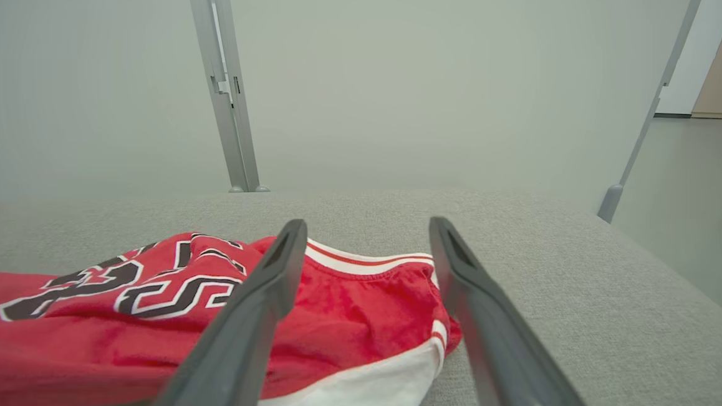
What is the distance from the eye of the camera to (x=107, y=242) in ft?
1.110

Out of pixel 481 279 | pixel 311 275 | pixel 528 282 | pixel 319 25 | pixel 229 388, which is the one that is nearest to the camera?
pixel 229 388

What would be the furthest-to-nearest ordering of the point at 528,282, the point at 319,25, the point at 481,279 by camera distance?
the point at 319,25 → the point at 528,282 → the point at 481,279

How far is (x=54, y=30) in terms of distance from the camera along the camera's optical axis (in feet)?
1.974

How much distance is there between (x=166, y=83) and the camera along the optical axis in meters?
0.665

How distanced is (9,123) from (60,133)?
5.05 inches

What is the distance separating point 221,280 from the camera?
184 millimetres

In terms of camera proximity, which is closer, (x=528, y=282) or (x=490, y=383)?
(x=490, y=383)

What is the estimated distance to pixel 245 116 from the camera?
0.705 meters

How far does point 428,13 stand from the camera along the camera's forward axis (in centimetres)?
62.2

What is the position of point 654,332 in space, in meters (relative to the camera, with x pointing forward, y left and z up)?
(0.253, -0.247, -0.109)

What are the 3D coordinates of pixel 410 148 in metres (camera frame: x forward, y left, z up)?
(0.758, -0.120, 0.131)

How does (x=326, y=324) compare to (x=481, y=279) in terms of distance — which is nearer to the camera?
(x=481, y=279)

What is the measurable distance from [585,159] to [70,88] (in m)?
1.246

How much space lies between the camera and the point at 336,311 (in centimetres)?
22.4

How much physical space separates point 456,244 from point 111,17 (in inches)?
32.87

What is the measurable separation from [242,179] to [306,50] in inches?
13.75

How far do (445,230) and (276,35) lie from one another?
669mm

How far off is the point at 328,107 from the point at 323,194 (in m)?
0.314

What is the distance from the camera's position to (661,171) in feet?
7.337

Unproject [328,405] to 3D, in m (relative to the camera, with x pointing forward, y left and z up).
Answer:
(0.173, 0.018, -0.115)

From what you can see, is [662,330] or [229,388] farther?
[662,330]

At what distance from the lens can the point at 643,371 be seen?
0.729ft
